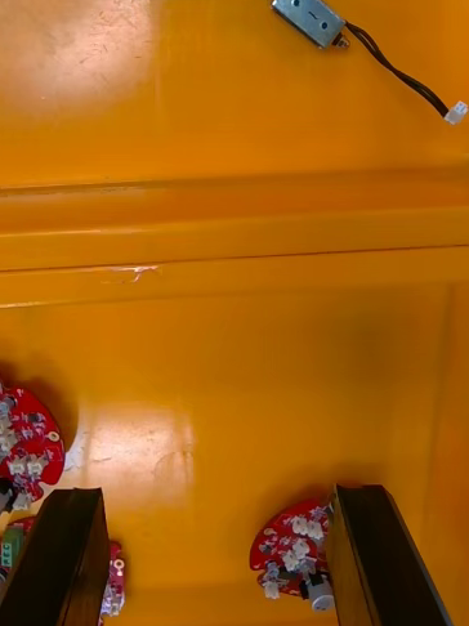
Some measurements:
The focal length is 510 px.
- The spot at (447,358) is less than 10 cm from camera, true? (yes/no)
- No.
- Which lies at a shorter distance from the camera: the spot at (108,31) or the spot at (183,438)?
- It looks like the spot at (108,31) is nearer.
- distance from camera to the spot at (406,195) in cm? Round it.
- Somewhere near 20 cm.
